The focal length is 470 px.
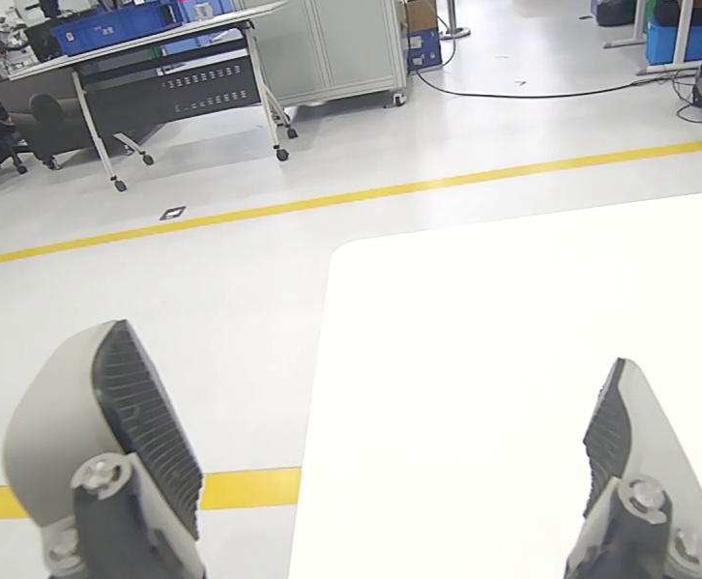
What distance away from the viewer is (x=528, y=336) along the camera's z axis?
14.55 inches

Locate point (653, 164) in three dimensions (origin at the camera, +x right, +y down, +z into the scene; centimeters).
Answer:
(127.0, -53.1, 188.3)

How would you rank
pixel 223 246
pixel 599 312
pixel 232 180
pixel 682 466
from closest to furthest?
pixel 682 466 → pixel 599 312 → pixel 223 246 → pixel 232 180

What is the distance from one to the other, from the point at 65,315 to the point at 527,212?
194.8cm

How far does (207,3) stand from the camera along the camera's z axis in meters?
2.94

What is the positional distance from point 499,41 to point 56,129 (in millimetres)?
3439

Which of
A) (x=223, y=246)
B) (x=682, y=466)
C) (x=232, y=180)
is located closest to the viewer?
(x=682, y=466)

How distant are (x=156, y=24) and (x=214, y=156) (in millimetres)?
753

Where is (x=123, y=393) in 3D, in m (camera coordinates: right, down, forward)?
(-0.050, 0.023, 0.102)

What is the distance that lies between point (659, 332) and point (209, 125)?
379.4 cm

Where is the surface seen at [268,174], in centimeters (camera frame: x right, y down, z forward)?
(-45.6, -63.4, 268.3)

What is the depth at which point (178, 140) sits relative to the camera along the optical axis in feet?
11.61

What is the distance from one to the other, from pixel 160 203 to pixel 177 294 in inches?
40.30

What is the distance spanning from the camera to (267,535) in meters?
1.00

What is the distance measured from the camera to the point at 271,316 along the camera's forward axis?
1644mm

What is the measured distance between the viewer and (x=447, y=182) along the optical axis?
2173 mm

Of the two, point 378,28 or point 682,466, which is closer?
point 682,466

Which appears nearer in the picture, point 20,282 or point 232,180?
point 20,282

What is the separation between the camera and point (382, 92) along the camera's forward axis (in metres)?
3.44

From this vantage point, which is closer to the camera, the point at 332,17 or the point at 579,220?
the point at 579,220

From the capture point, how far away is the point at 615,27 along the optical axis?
369.8 centimetres

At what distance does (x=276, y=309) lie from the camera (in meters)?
1.67

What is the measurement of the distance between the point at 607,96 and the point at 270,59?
6.717ft
